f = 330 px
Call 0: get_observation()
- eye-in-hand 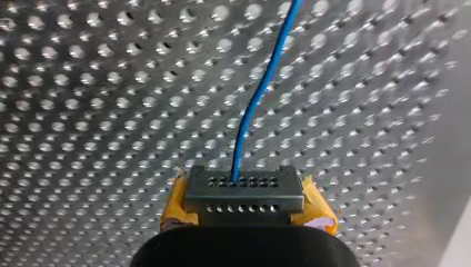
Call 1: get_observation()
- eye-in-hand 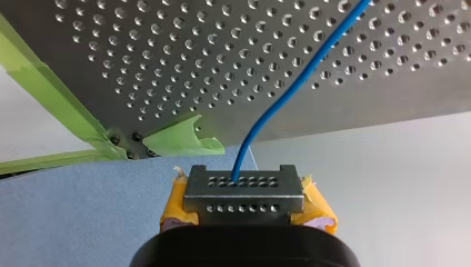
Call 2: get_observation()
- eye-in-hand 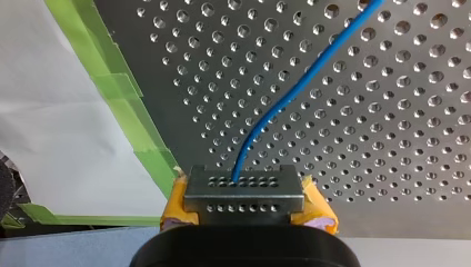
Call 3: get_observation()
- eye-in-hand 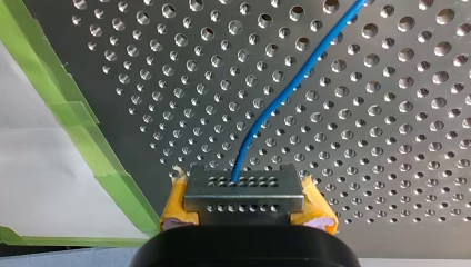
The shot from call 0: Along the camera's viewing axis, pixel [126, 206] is 320 mm out.
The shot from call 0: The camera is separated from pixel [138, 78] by 235 mm.
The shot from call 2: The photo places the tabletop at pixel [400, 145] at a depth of 277 mm.
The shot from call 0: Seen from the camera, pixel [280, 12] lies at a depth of 201 mm.
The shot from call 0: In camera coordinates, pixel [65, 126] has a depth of 266 mm.
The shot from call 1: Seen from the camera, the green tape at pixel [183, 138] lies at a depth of 355 mm.
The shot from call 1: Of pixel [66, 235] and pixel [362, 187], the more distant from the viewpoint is pixel [66, 235].
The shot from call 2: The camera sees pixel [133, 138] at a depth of 348 mm.
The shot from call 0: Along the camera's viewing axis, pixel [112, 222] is 335 mm out.
